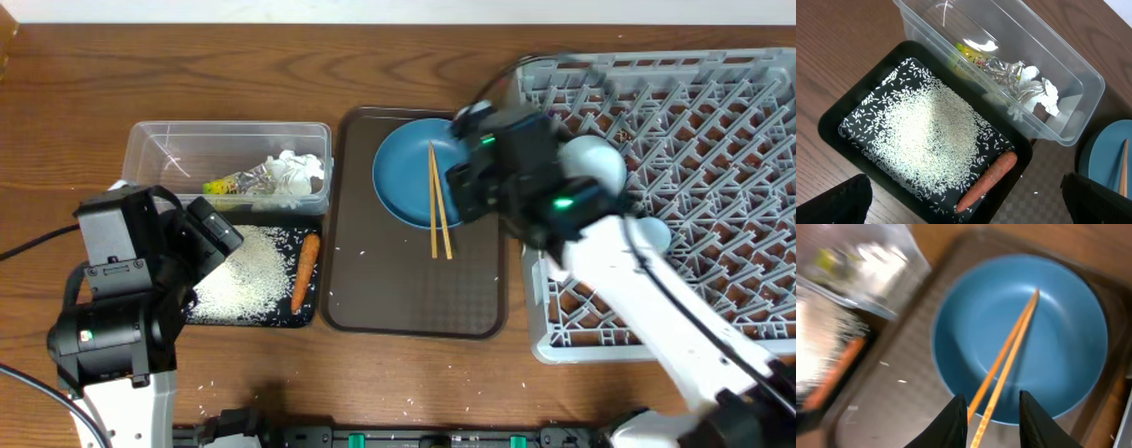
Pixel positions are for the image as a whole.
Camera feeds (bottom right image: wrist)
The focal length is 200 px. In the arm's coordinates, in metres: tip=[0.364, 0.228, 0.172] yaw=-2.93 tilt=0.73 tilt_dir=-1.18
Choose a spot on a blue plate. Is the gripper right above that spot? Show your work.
Blue plate: pixel (1058, 361)
Where the gripper would land: (1009, 400)
Gap right in the picture ≈ 0.065 m
Gap up in the picture ≈ 0.050 m
Picture right, in the arm's axes = (cos(yaw), sin(yaw)) = (cos(-2.93), sin(-2.93)) = (-0.978, -0.210)
Picture up, in the arm's axes = (-sin(yaw), cos(yaw)) = (0.210, -0.978)
Move = gap right × picture right + gap up × picture up = 0.065 × (-0.978, -0.210) + 0.050 × (0.210, -0.978) = (-0.053, -0.063) m
New position = tip + move = (0.364, 0.228) + (-0.053, -0.063) = (0.311, 0.165) m
Length of the move = √((-0.053)² + (-0.063)²) = 0.082 m
Lined up (within 0.02 m)? 0.082 ≥ 0.02, so no
